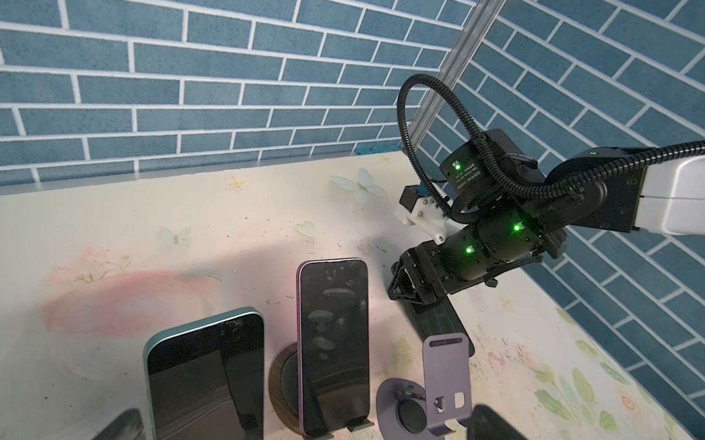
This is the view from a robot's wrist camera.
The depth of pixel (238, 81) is 18.2 inches.
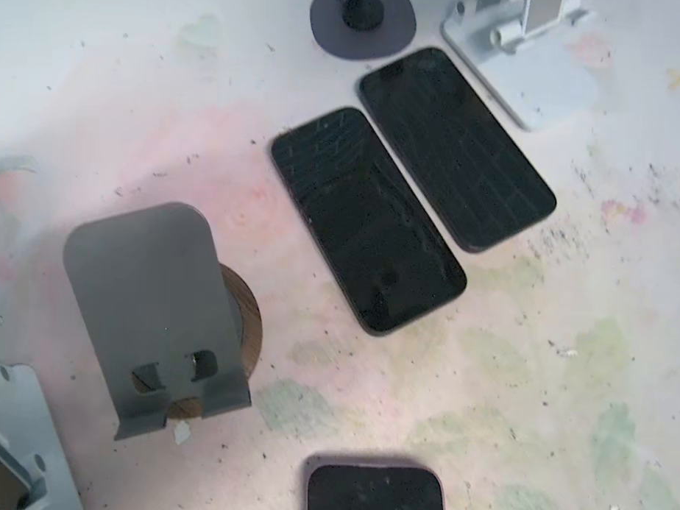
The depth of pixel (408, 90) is 14.4 inches.
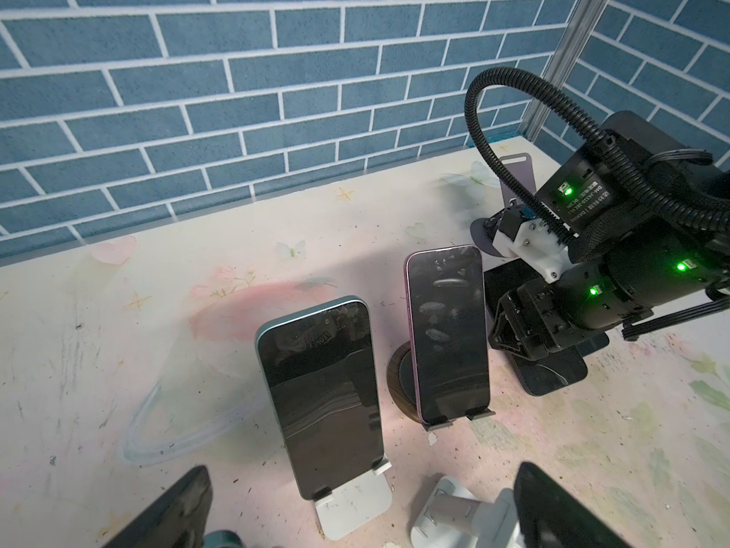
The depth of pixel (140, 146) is 15.3 inches.
